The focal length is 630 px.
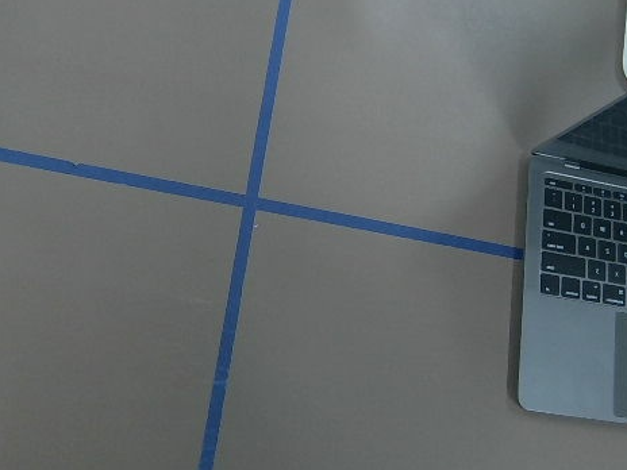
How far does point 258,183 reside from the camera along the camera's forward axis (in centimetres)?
49.6

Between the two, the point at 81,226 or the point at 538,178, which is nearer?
the point at 81,226

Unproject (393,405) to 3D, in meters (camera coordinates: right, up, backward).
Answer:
(0.062, -0.131, -0.492)

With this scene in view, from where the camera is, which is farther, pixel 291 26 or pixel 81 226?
pixel 291 26

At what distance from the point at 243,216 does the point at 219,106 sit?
0.304 feet

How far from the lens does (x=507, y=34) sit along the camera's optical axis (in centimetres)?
56.9

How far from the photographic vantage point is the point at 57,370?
1.450 feet

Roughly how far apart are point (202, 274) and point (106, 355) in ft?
0.291

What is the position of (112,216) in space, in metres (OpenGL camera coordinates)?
(-0.150, 0.014, -0.467)

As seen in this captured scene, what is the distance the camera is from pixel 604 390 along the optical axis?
20.64 inches

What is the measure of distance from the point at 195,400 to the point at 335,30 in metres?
0.322

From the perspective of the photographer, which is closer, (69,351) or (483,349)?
(69,351)

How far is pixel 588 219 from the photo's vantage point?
547mm

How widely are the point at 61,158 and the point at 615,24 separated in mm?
518

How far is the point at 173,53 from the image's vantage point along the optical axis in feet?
1.631

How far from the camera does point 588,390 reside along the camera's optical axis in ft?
1.709

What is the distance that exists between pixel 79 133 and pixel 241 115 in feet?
0.412

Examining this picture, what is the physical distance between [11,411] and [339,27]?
391mm

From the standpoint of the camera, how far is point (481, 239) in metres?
0.531

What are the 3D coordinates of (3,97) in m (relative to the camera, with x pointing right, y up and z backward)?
(-0.233, 0.103, -0.463)

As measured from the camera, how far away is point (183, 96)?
0.493 metres
